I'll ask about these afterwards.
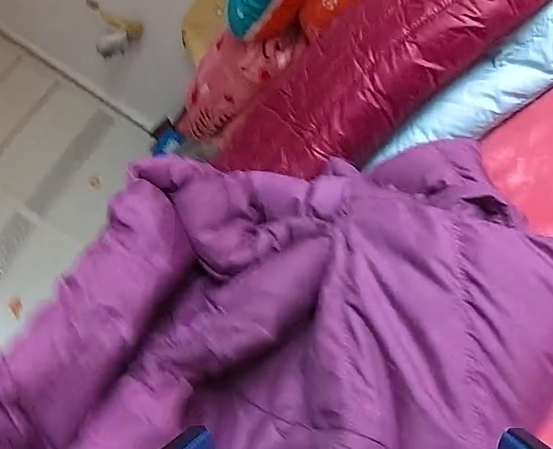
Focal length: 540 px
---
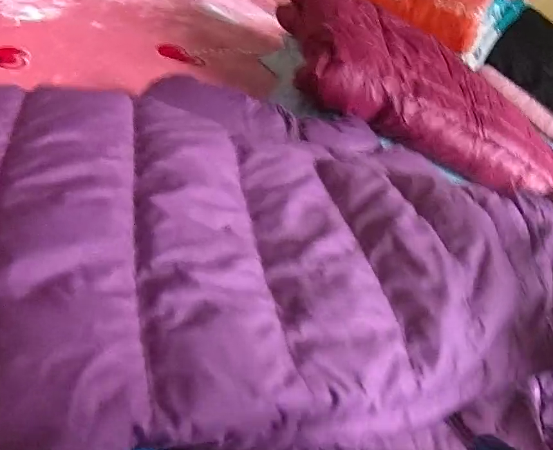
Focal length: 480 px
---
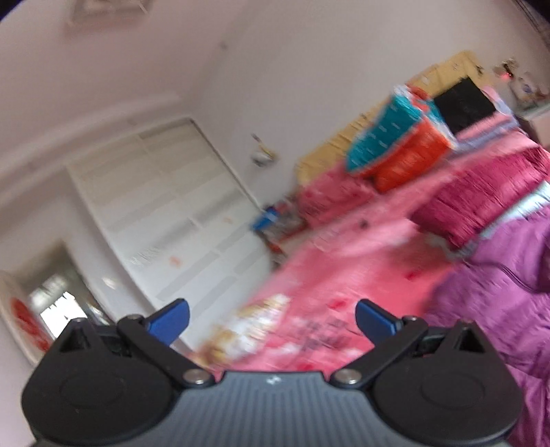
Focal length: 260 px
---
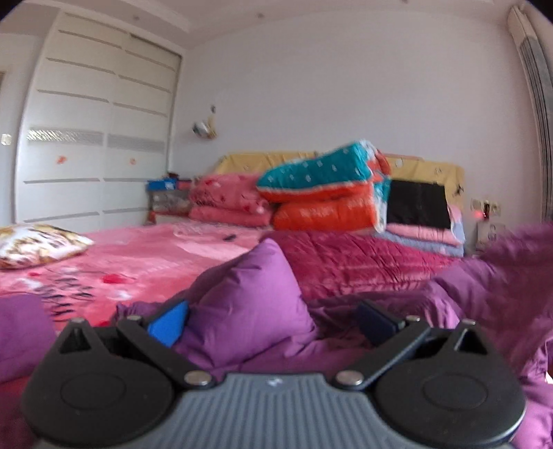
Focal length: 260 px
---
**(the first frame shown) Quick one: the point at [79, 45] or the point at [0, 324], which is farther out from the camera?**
point at [79, 45]

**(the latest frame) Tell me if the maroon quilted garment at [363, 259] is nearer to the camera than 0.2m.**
No.

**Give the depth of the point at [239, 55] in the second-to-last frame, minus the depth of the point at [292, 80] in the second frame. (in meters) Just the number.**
1.55

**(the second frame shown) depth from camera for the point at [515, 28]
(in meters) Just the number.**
1.23

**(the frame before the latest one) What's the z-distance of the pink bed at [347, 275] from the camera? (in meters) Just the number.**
0.89

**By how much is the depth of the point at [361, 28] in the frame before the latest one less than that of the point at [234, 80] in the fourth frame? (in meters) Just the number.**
0.64

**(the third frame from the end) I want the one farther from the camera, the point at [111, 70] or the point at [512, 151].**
point at [512, 151]

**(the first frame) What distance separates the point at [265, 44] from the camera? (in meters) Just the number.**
1.51

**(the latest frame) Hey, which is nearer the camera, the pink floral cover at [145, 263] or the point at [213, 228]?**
pink floral cover at [145, 263]

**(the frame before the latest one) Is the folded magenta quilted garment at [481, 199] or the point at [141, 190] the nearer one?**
folded magenta quilted garment at [481, 199]

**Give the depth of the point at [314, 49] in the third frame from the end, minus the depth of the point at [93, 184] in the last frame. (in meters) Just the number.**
-1.30

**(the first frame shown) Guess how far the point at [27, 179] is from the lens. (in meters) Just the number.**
2.55

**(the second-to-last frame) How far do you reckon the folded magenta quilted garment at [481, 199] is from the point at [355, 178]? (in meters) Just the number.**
1.12

